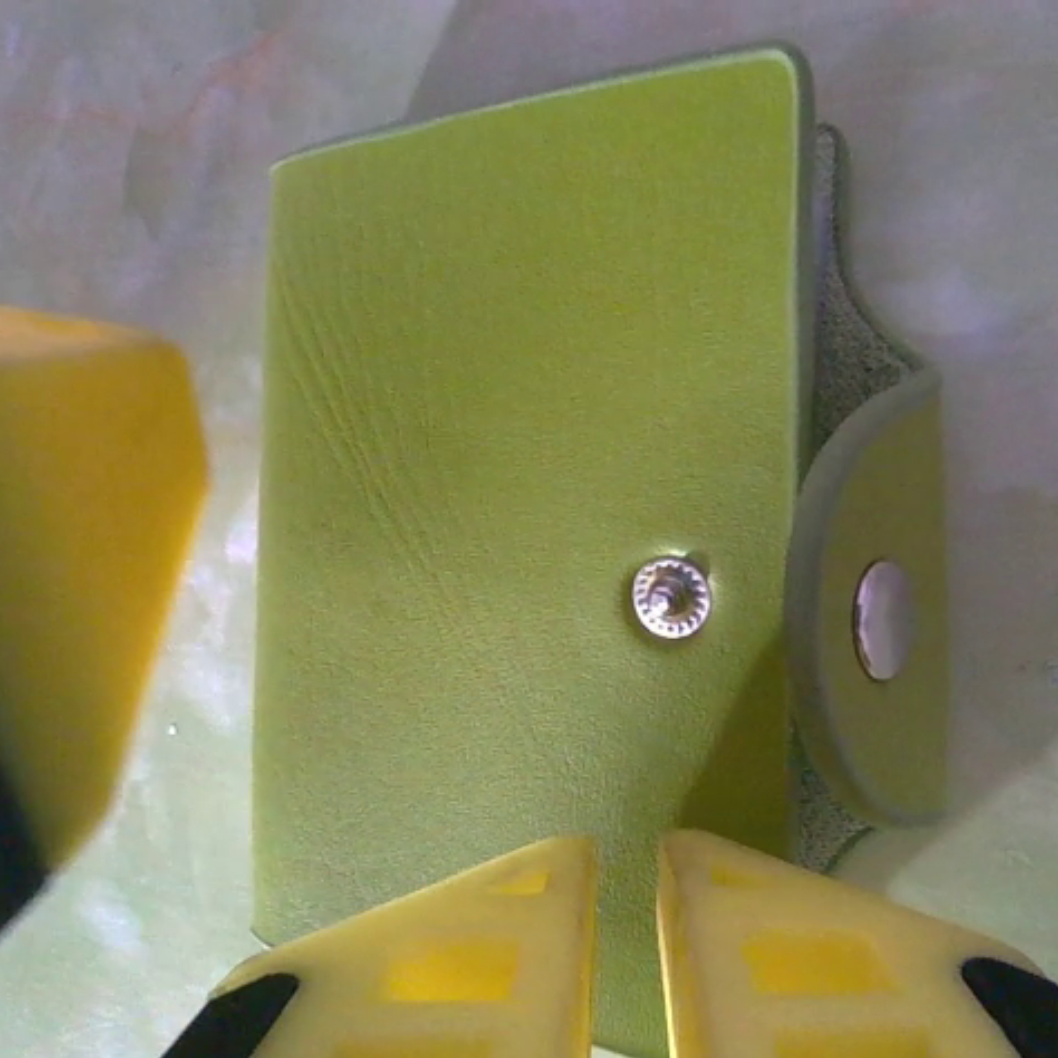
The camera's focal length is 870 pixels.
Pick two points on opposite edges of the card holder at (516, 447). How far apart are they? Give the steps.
Real span ~ 8.6 cm
Edge pixels: (260, 555), (945, 555)
Apparent span = 945 - 260 = 685 px
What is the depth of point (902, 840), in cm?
9.8
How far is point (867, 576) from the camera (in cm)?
7.5
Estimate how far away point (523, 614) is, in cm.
9.7
